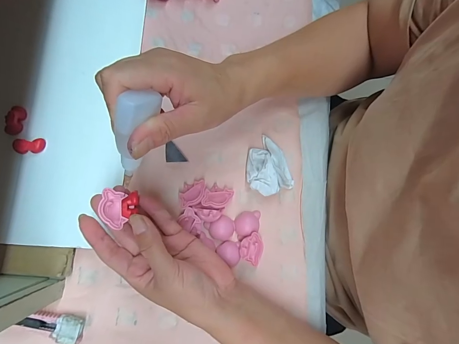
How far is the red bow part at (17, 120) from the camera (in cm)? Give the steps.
Edge pixels: (15, 105), (15, 135)
Physical size ≈ 3.3 cm
Size in pixels = 135 - 105 = 30 px
Focal length ≈ 270 px
Depth = focal length × physical size / size in pixels = 270 × 3.3 / 30 = 29.7 cm
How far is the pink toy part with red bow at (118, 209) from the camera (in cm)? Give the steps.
Edge pixels: (113, 189), (113, 230)
Physical size ≈ 3.7 cm
Size in pixels = 230 - 189 = 41 px
Depth = focal length × physical size / size in pixels = 270 × 3.7 / 41 = 24.4 cm
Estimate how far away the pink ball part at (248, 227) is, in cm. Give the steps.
Edge pixels: (241, 212), (241, 240)
Physical size ≈ 3.2 cm
Size in pixels = 240 - 212 = 28 px
Depth = focal length × physical size / size in pixels = 270 × 3.2 / 28 = 30.9 cm
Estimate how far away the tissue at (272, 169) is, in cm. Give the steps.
Edge pixels: (264, 135), (264, 196)
Physical size ≈ 7.2 cm
Size in pixels = 196 - 135 = 61 px
Depth = focal length × physical size / size in pixels = 270 × 7.2 / 61 = 31.9 cm
